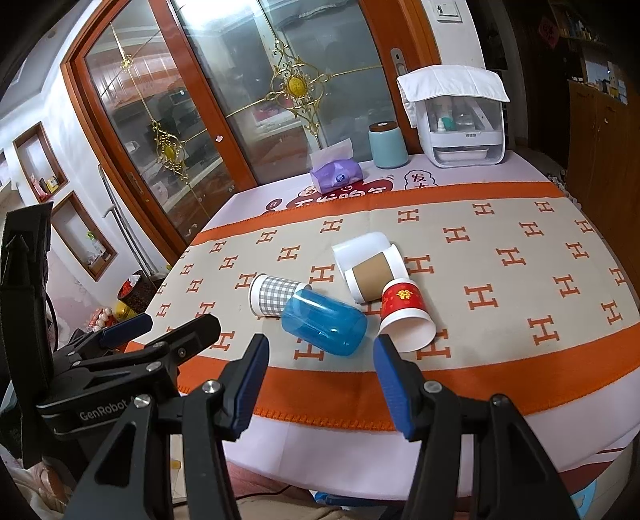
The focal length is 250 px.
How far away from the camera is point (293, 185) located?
31.68 inches

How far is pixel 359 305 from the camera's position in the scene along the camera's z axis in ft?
1.208

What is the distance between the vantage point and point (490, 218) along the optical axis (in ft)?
1.312

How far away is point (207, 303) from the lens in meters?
0.496

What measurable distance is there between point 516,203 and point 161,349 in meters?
0.628

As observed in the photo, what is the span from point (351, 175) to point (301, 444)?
64.2cm

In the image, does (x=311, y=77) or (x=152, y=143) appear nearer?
(x=311, y=77)

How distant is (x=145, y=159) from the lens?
3.254ft

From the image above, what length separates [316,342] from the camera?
12.06 inches

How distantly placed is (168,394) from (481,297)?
1.220ft

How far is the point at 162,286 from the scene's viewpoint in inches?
24.72

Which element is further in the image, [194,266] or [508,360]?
[194,266]

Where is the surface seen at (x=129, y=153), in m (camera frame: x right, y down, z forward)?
(-1.046, -0.664, 0.904)

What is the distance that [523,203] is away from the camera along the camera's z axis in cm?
39.2

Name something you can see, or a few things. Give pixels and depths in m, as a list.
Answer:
- brown-sleeved cup (374, 276): 0.330 m
- blue plastic cup (324, 322): 0.303 m
- grey checked paper cup (274, 296): 0.359 m
- white cup (360, 248): 0.379 m
- red paper cup (404, 316): 0.252 m

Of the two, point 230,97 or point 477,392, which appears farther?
point 230,97

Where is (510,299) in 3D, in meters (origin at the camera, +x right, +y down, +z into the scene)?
(0.276, 0.035, 0.277)

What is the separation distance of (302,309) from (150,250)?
1509 millimetres
